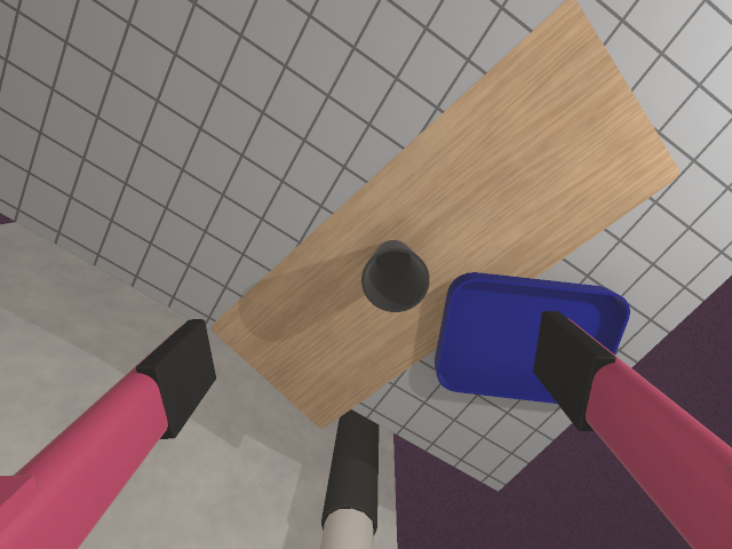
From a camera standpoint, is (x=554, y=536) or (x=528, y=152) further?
(x=554, y=536)

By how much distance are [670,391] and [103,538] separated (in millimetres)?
1968

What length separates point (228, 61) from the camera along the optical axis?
14.17 inches

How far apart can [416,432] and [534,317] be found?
0.237 metres

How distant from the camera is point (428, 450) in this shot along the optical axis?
0.510 meters

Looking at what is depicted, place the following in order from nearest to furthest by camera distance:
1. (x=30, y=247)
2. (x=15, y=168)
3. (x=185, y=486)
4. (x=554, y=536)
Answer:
(x=15, y=168), (x=185, y=486), (x=30, y=247), (x=554, y=536)

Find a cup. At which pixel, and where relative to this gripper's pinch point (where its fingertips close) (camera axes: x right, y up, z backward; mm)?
(395, 277), offset (34, 19, -313)

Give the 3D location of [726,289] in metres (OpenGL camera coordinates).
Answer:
(1.404, -0.060, -1.325)

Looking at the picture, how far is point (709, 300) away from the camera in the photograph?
4.401 ft

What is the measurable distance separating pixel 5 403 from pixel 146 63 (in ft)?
1.789

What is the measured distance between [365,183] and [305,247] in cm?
10.6

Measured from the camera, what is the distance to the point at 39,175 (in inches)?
16.08

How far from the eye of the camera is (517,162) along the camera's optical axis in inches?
14.83

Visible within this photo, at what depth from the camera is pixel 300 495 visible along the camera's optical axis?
2.162 feet

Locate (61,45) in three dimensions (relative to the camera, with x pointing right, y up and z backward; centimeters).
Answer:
(-32.5, 24.4, -36.3)

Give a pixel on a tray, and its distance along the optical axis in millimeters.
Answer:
(510, 328), 437 millimeters

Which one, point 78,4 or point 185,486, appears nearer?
point 78,4

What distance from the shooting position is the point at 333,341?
0.459 metres

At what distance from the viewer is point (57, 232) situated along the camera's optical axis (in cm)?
43.0
